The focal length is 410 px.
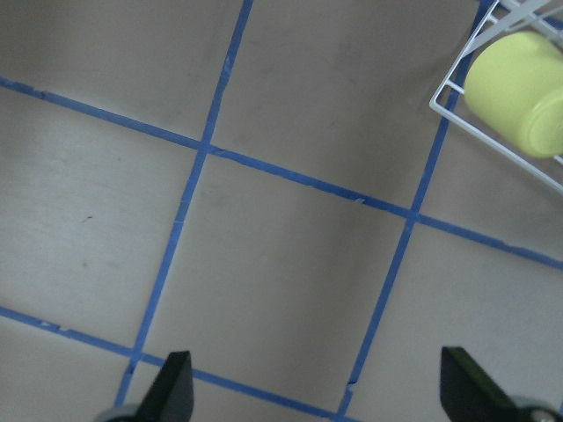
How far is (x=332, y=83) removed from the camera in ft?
1.423

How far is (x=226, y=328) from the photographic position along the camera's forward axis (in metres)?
0.453

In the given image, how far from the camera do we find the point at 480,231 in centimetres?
44.6

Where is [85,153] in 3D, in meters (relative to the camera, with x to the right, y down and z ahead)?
(-0.212, -0.062, 0.438)

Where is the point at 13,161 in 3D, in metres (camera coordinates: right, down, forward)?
(-0.290, -0.054, 0.438)

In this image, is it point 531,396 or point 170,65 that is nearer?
point 170,65

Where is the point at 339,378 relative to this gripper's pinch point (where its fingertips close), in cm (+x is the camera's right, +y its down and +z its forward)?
(5.1, 13.0, 29.8)

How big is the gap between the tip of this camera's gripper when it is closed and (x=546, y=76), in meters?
0.265

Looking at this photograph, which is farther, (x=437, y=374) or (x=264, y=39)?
(x=437, y=374)

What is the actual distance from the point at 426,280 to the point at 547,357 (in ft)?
0.543

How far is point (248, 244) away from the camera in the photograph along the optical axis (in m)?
0.446

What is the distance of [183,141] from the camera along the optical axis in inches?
17.24

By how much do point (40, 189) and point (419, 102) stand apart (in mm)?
418

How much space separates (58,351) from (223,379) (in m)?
0.186

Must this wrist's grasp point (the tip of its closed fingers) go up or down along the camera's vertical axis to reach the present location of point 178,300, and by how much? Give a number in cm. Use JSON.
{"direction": "down", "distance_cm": 4.1}

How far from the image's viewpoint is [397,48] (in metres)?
0.431

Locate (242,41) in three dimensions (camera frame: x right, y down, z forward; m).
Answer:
(-0.043, -0.178, 0.430)

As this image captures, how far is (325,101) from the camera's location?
1.428 feet

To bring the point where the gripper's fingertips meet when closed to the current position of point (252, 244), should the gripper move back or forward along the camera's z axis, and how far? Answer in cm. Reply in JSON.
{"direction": "forward", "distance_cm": 28.6}

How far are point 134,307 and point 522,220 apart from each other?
43.5 centimetres

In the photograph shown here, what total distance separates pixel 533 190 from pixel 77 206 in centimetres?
49.4

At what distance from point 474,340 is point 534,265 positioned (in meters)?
0.105

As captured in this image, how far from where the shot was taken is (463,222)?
44.5 cm

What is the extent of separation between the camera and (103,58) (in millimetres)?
431
